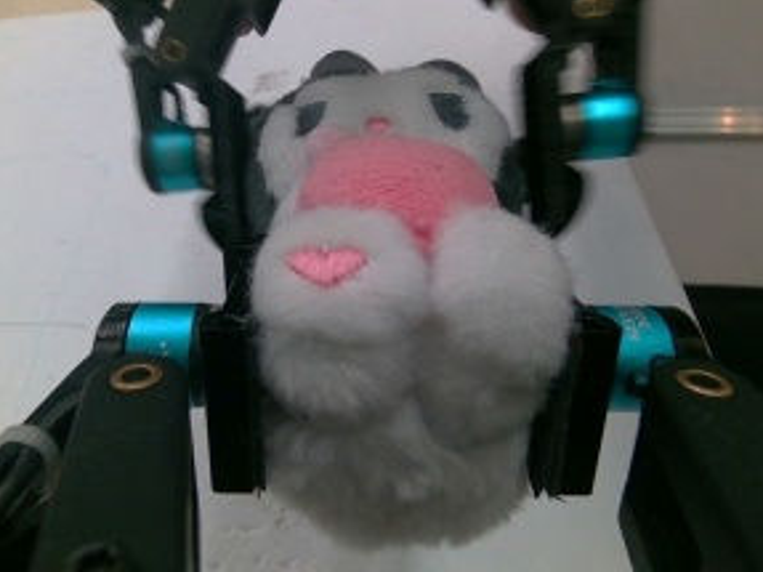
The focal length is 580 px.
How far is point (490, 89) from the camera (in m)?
0.366
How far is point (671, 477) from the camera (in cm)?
6.3
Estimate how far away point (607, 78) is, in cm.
11.8
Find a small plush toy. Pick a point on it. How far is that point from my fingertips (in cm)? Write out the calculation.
Where the fingertips would meet: at (376, 290), depth ≈ 11.4 cm
Small plush toy: at (416, 296), depth ≈ 6.8 cm
Ahead = object depth - fingertip depth = 6.8 - 11.4 = -4.6 cm
Right of the fingertips ≈ 0.1 cm
Down from the fingertips ≈ -0.2 cm
Straight-line distance = sqrt(ahead^2 + right^2 + down^2) = sqrt((-4.6)^2 + 0.1^2 + (-0.2)^2) = 4.6 cm
